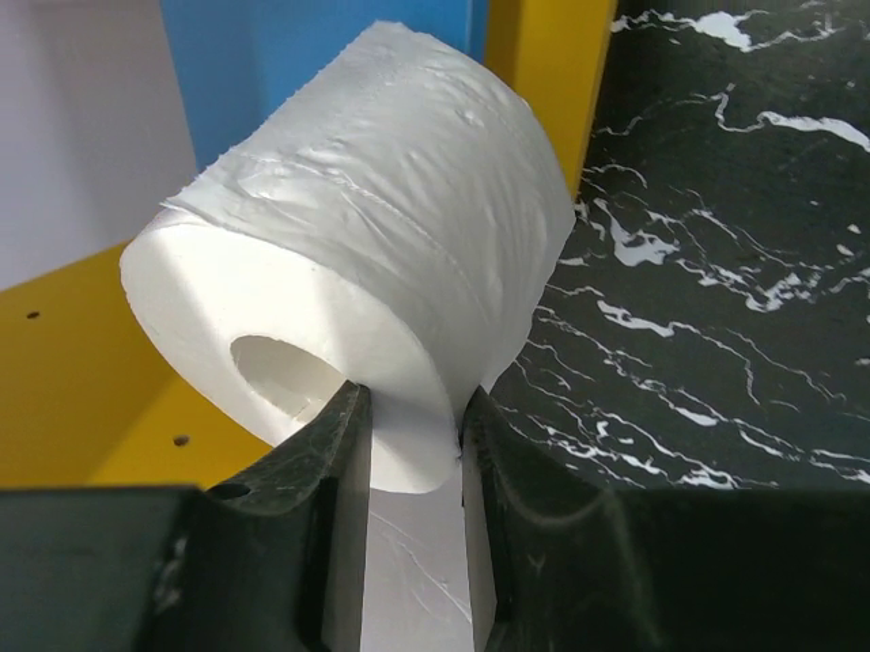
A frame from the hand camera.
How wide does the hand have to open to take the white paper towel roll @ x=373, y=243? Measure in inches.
3.5 inches

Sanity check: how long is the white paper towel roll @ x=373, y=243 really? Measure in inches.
5.2 inches

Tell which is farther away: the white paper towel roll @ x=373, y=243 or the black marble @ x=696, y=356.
the black marble

